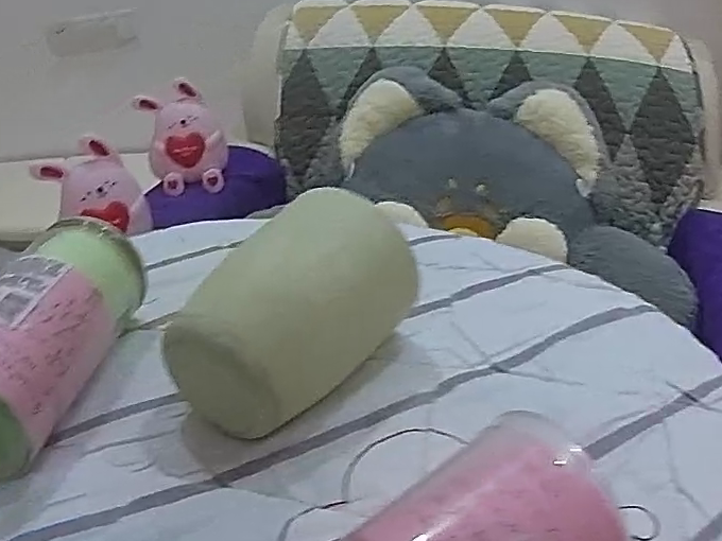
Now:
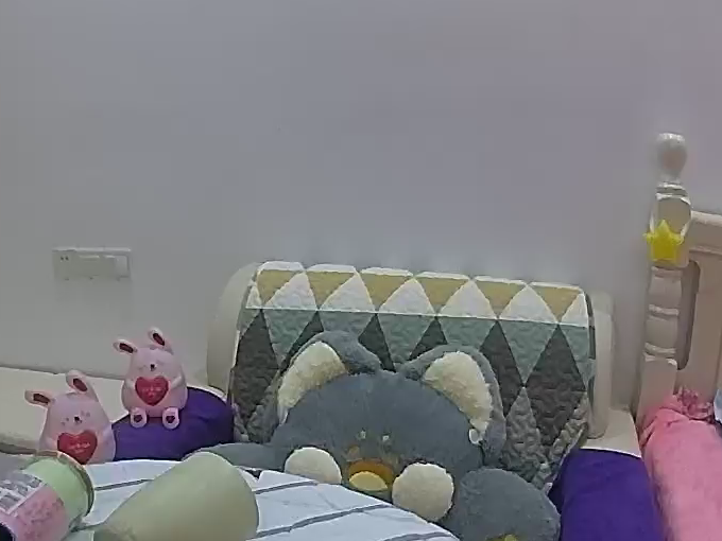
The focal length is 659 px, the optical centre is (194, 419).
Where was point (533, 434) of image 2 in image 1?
[642, 189]
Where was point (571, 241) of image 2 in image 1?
out of view
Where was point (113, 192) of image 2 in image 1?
out of view
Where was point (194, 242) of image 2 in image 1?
out of view
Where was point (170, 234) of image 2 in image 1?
out of view
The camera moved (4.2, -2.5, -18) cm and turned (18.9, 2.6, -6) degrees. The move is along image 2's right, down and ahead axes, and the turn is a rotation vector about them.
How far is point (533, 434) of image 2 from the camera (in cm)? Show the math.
Same point in image 1: (642, 189)
Lens distortion: too large to triangulate
Estimated depth: about 93.6 cm
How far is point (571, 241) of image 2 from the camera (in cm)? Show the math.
Same point in image 1: out of view, so can't triangulate
Estimated depth: about 100.2 cm
